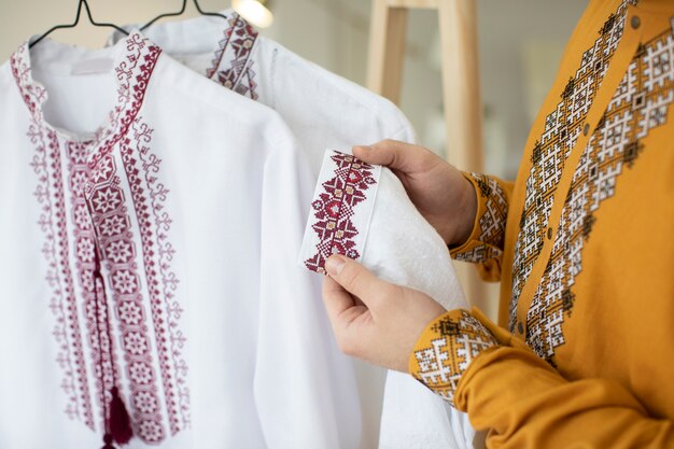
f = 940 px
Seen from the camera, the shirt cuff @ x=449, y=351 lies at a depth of 84.5cm.
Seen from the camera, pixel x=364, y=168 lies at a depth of 96.2cm.
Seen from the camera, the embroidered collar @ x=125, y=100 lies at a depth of 103.2cm.
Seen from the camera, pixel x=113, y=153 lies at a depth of 103.4cm.
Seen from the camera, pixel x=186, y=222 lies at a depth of 104.4cm.
